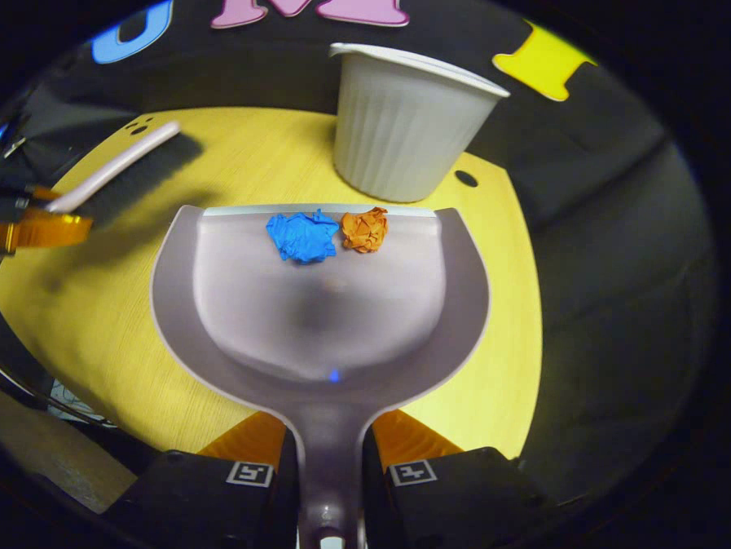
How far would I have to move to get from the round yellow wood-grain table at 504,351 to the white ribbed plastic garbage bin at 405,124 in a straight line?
~286 millimeters
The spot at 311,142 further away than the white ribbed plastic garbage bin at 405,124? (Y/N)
Y
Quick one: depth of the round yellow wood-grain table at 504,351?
~255 millimeters
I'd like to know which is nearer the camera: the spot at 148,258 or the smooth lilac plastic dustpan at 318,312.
the smooth lilac plastic dustpan at 318,312
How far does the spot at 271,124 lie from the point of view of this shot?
~379 millimeters
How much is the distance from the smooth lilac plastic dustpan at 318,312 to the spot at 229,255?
~80 millimeters
